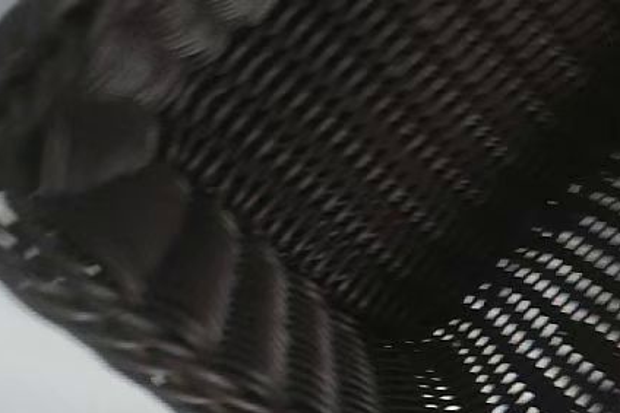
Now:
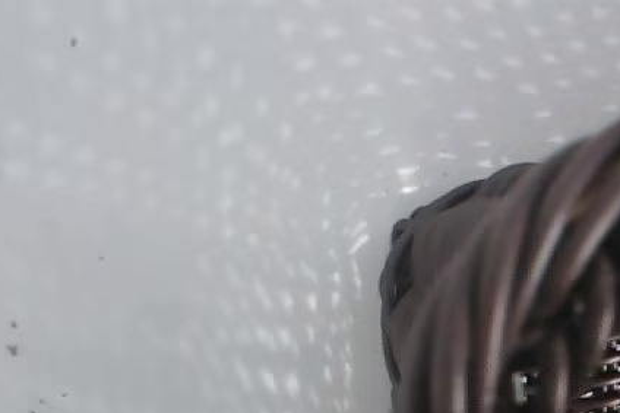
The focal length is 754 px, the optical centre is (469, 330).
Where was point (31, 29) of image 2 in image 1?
out of view
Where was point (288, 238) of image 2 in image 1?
out of view
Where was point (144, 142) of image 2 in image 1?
out of view
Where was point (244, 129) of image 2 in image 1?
out of view
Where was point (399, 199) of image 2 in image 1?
out of view
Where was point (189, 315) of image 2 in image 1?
out of view
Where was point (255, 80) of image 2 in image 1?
out of view
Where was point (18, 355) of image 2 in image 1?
out of view
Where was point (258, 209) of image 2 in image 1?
out of view
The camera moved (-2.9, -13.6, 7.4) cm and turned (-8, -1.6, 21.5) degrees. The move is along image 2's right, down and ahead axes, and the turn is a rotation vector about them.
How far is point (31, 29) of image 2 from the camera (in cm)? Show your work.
In image 1: out of view, so can't triangulate
Depth by eye ≈ 12.0 cm
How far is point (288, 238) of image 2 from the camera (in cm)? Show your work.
In image 1: out of view, so can't triangulate
Depth by eye ≈ 14.7 cm
